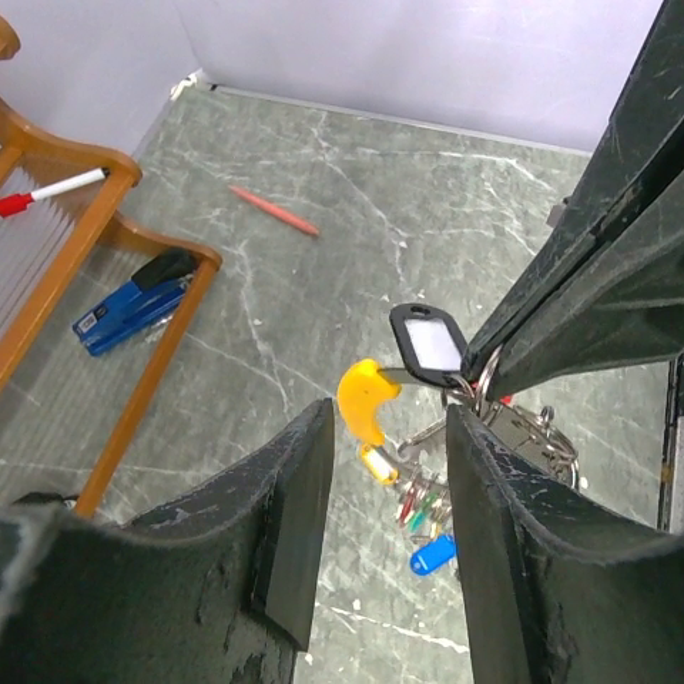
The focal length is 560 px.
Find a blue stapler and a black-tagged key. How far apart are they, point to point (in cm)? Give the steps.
Blue stapler: at (154, 291), depth: about 61.0 cm
Black-tagged key: at (429, 335), depth: about 17.0 cm
Offset in the image plane: about 28.0 cm
Depth offset = 61.0 - 17.0 = 44.0 cm
Straight-line distance = sqrt(offset in the image plane^2 + depth offset^2) = sqrt(28.0^2 + 44.0^2) = 52.2 cm
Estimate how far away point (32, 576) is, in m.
0.033
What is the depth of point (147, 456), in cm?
56.9
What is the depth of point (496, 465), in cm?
10.0
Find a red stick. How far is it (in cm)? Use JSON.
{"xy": [287, 217], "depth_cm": 69.2}
